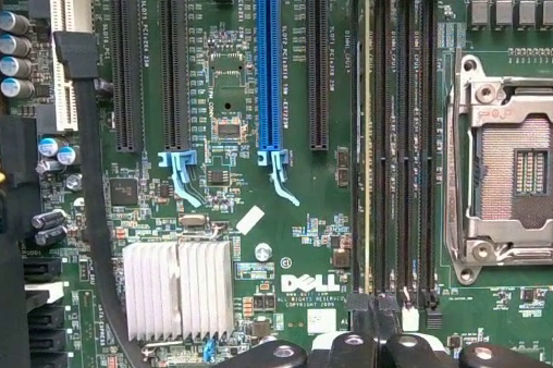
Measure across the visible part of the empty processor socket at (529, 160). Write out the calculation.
Physical size ≈ 8.5 cm
Endpoints: (529, 75), (529, 265)
Apparent size = 265 - 75 = 190 px
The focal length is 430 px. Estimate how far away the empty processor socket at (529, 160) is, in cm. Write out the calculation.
Depth = focal length * physical size / apparent size = 430 * 8.5 / 190 = 19.2 cm
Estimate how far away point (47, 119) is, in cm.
18.4
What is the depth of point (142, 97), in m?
0.19
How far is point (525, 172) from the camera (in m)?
0.19
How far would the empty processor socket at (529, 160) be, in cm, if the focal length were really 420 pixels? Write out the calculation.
Depth = focal length * physical size / apparent size = 420 * 8.5 / 190 = 18.8 cm
